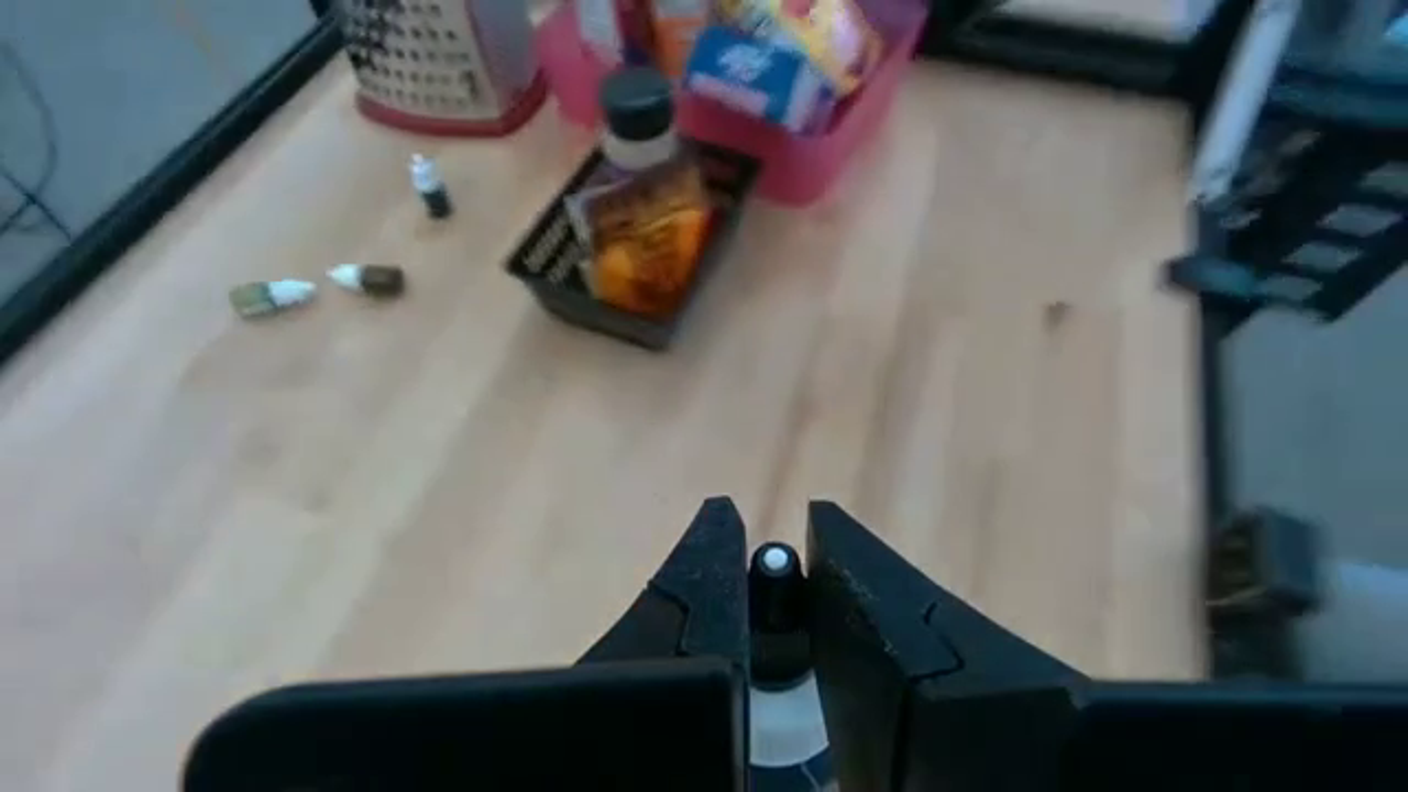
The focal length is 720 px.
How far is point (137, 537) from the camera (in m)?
0.388
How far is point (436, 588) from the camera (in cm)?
37.3
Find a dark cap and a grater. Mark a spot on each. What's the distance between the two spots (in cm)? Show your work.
Dark cap: pixel (639, 100), depth ~ 41.2 cm
Grater: pixel (443, 56), depth ~ 52.3 cm
Difference in the image plane ~ 17.6 cm
Depth difference = 52.3 - 41.2 = 11.1 cm
Straight-line distance = sqrt(difference in the image plane**2 + depth difference**2) = sqrt(17.6**2 + 11.1**2) = 20.8 cm
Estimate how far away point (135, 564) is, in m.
0.380
